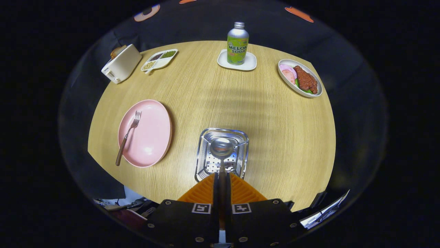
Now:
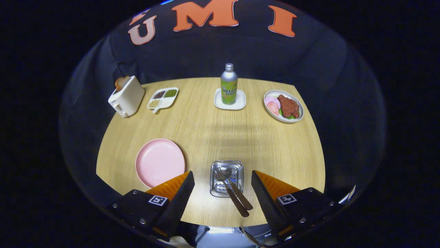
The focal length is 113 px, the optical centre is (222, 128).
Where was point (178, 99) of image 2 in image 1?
[176, 59]
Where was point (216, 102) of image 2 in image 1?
[219, 61]
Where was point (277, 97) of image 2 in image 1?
[294, 67]
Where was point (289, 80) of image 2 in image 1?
[306, 57]
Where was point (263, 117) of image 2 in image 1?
[276, 84]
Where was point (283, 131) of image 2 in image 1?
[298, 104]
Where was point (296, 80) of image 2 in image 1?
[313, 59]
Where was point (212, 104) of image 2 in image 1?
[215, 63]
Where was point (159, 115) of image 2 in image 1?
[152, 76]
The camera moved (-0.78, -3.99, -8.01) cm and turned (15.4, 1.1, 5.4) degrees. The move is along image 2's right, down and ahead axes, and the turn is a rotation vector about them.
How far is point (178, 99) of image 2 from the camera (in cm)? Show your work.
Same point in image 1: (176, 59)
Lens distortion: too large to triangulate
Estimated depth ~ 48.5 cm
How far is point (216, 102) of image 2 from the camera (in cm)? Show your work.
Same point in image 1: (219, 61)
Lens distortion: too large to triangulate
Estimated depth ~ 45.6 cm
